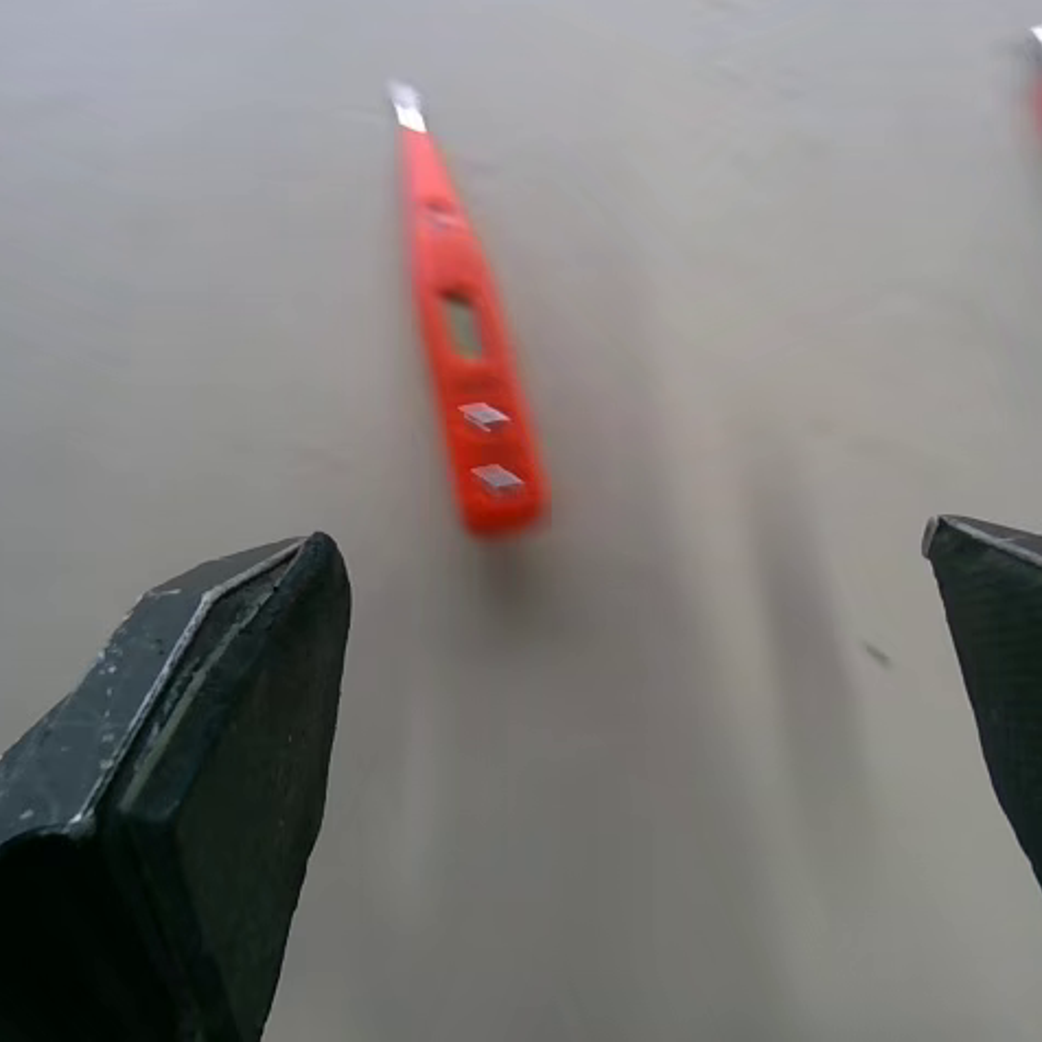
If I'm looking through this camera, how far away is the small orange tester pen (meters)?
It's roughly 0.158 meters from the lens.
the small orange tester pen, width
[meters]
About 0.016 meters across.
